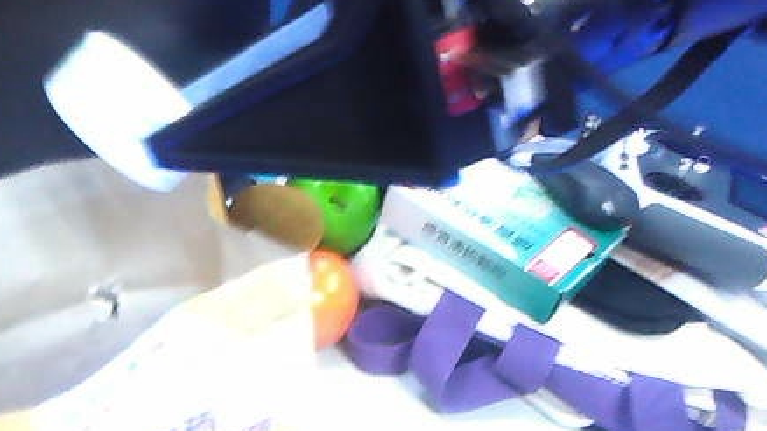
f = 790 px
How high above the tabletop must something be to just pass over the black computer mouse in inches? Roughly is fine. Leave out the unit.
5

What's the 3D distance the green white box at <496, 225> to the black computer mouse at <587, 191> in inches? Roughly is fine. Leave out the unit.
3

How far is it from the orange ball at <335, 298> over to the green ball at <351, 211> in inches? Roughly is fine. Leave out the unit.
3

